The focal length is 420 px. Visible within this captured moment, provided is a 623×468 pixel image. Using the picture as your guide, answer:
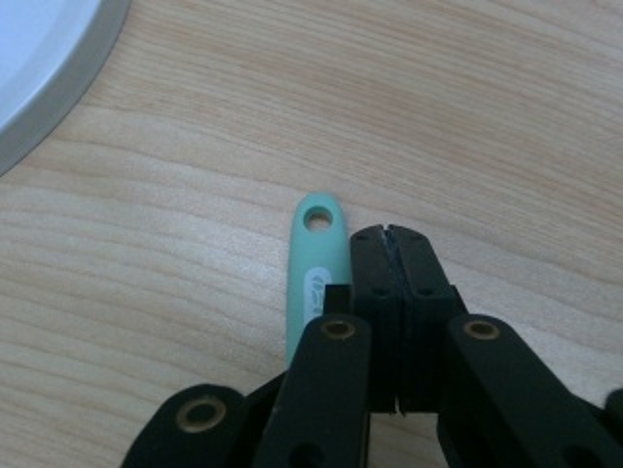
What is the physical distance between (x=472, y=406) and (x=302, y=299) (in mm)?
40

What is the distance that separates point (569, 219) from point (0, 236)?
0.544 ft

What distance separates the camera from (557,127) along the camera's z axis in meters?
0.124

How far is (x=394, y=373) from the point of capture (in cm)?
7.7

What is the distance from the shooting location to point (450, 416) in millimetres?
70

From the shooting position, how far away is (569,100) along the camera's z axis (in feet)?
0.416

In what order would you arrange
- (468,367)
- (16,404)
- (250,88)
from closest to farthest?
(468,367), (16,404), (250,88)

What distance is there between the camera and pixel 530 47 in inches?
5.29

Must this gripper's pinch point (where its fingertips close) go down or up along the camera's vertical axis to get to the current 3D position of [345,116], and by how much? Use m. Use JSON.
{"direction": "up", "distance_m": 0.044}

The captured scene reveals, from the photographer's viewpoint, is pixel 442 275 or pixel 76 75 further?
pixel 76 75

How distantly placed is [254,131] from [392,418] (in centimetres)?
9.1

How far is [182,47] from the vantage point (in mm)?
147

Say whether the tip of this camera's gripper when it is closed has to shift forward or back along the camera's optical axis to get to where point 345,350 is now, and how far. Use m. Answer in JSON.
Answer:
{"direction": "back", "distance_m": 0.046}

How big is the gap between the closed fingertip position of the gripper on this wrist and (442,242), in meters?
0.019

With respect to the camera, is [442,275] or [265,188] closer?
[442,275]

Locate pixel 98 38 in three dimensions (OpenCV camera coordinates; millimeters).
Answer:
(-69, -64, 144)

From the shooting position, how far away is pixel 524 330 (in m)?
0.107

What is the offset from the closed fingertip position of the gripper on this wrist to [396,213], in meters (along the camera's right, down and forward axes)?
(0.006, -0.012, 0.010)

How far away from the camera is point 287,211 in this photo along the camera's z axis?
0.410 ft

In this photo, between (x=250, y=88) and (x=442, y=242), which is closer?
(x=442, y=242)

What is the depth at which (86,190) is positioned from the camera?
0.134 metres

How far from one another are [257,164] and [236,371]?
0.196 ft

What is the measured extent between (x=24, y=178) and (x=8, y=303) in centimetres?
3.9

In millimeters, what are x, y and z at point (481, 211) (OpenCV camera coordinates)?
(49, -7, 119)

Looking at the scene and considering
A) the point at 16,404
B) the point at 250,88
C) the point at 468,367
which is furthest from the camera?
the point at 250,88

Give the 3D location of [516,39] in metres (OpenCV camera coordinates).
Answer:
(0.069, -0.065, 0.136)

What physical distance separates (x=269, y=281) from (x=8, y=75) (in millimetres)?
103
